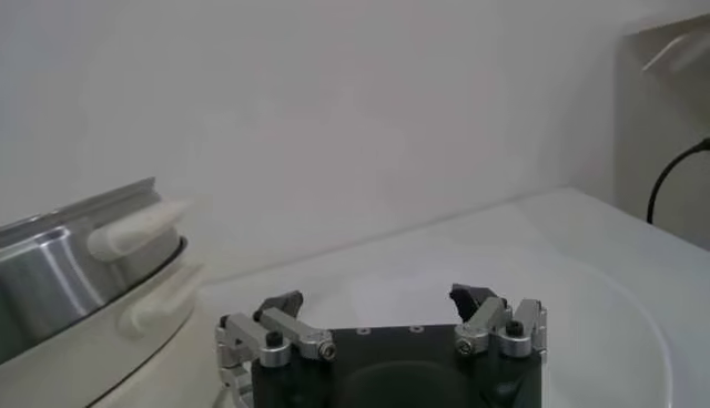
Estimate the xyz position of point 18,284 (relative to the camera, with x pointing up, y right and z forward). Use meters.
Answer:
(-0.048, -0.221, 0.235)

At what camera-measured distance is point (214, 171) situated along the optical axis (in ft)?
2.050

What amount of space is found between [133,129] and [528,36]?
25.11 inches

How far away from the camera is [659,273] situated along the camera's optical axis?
332 mm

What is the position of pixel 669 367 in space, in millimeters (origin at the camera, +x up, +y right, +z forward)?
(-97, 193, 224)

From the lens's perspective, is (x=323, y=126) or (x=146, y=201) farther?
(x=323, y=126)

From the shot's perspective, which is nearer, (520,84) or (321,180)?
(520,84)

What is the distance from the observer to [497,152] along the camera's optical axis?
1.907 feet

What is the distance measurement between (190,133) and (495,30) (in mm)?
500

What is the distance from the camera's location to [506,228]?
0.516 m

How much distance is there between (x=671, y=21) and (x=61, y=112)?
2.910 feet

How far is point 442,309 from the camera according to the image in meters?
0.378

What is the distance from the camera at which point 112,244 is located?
0.860 ft

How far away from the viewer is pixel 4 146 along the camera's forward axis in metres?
0.631

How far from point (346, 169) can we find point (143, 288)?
0.376m

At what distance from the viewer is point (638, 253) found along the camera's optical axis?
0.368m

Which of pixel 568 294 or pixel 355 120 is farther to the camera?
pixel 355 120
